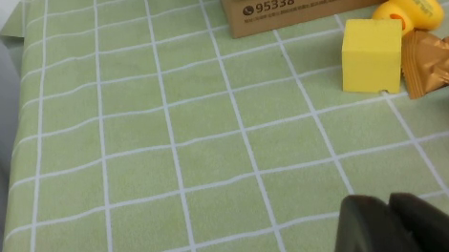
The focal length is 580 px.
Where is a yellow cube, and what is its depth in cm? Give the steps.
Location: (372, 41)
Edges: (370, 92), (372, 20)
Apparent span = √((372 - 370)² + (92 - 20)²) = 72 px
Real span ≈ 4.9 cm
Depth = focal length × real span / apparent span = 580 × 4.9 / 72 = 39.5 cm
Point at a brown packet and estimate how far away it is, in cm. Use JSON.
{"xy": [433, 60], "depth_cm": 38.7}
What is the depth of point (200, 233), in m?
0.344
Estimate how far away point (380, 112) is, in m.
0.385
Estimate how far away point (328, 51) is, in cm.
44.2
